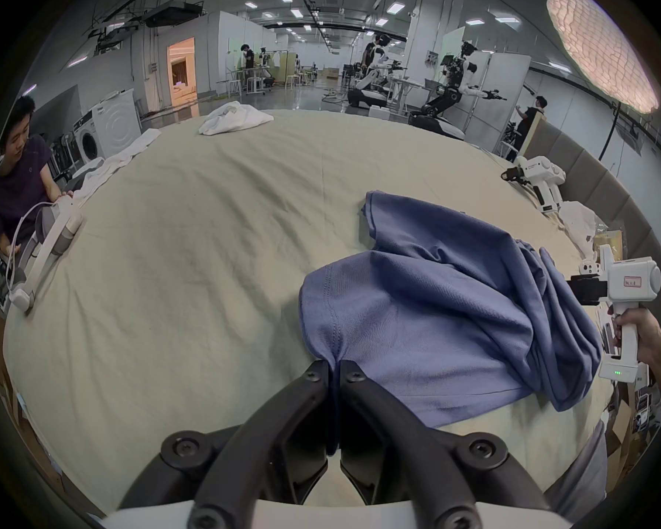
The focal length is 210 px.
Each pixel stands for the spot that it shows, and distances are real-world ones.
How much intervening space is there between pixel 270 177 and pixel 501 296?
0.367m

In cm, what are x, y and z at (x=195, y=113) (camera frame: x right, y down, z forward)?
(-275.6, -309.2, 294.0)

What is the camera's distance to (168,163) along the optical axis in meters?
0.365

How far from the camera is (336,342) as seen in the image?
0.447 feet

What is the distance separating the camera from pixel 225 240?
0.226m

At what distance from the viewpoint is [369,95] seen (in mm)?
2794

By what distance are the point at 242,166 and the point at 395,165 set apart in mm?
312

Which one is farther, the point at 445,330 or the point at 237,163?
the point at 237,163

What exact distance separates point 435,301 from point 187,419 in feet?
0.780

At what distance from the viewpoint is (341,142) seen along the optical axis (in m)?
0.461

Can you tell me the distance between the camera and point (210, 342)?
154 mm

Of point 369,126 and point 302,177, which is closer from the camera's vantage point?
point 302,177

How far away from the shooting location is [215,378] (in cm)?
13.6

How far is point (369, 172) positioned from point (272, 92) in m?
5.533

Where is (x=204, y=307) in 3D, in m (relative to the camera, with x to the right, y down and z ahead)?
(-0.120, 0.040, 0.173)

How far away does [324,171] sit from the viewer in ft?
1.145

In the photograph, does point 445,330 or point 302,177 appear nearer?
point 445,330

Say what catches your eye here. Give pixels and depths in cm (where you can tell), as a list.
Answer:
- headset (44,247)
- blue shirt (432,313): 17.7 cm
- seated person (16,179)
